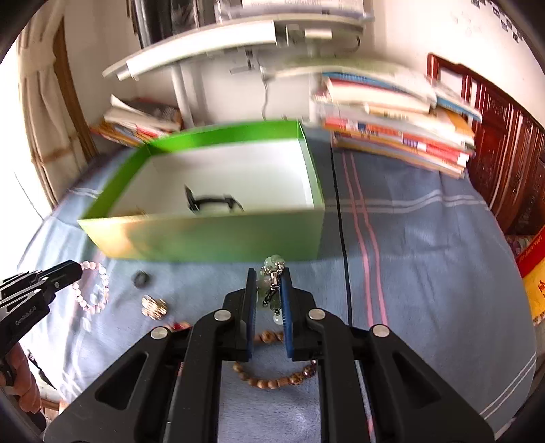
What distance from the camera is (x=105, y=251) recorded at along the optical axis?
21.7cm

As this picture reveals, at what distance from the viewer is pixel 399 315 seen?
0.517 feet

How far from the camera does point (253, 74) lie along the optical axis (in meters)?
0.46

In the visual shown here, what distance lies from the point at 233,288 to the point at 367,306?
0.13 meters

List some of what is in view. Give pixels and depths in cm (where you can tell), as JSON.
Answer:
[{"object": "green bead charm", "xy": [270, 263], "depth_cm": 13.2}, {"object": "pink bracelet", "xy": [95, 289]}, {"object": "dark wooden cabinet", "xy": [504, 136]}, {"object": "larger wooden bead bracelet", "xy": [276, 378]}]

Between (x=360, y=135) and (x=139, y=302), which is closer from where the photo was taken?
(x=139, y=302)

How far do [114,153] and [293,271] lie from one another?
659 millimetres

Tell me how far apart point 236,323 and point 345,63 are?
358 millimetres

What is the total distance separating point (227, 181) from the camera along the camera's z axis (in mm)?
325

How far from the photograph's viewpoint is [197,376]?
45 millimetres

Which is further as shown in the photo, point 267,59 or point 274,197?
point 267,59

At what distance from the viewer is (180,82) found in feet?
1.41

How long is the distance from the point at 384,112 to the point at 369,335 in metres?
0.32

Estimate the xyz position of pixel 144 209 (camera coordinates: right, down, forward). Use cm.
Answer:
(-20.1, -2.0, 29.5)

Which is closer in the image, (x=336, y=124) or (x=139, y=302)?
(x=139, y=302)

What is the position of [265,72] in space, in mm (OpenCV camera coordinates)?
(-6, -232, 267)

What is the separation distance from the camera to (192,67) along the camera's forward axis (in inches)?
17.90

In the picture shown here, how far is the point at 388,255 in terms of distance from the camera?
0.20 metres
